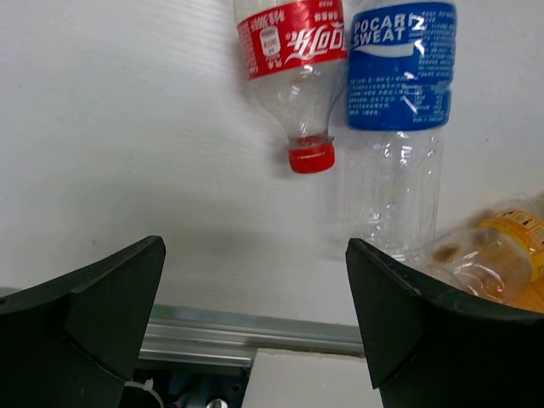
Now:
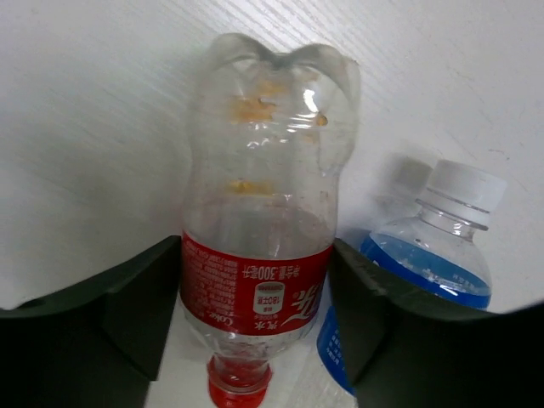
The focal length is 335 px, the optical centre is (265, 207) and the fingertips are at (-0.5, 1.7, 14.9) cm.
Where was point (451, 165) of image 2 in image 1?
out of view
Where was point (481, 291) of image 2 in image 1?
[450, 14]
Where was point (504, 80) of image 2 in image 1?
out of view
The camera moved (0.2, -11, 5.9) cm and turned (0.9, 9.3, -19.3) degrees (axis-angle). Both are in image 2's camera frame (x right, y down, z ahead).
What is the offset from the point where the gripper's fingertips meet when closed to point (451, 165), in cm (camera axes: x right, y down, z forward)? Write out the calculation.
Match in image 1: out of view, so can't triangulate
Estimated depth ≈ 14.3 cm
Right of the camera = (x - centre x) * depth / focal length = (451 - 265) * 14.3 / 335 = 7.9 cm
Down from the camera = (y - centre y) * depth / focal length = (165 - 207) * 14.3 / 335 = -1.8 cm
Offset = (right, down, depth) - fingertips = (7.9, -1.8, 14.3) - (-0.5, 1.7, 14.9) = (8.4, -3.5, -0.6) cm
Is that point where the fingertips would close? no
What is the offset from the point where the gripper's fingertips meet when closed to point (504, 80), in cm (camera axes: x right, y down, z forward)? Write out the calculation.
Match in image 1: out of view, so can't triangulate
Estimated depth ≈ 16.8 cm
Right of the camera ≈ 12.2 cm
Down from the camera ≈ -6.5 cm
Offset = (right, down, depth) - fingertips = (12.2, -6.5, 16.8) - (-0.5, 1.7, 14.9) = (12.7, -8.2, 1.9) cm
Is that point where the fingertips would close? no
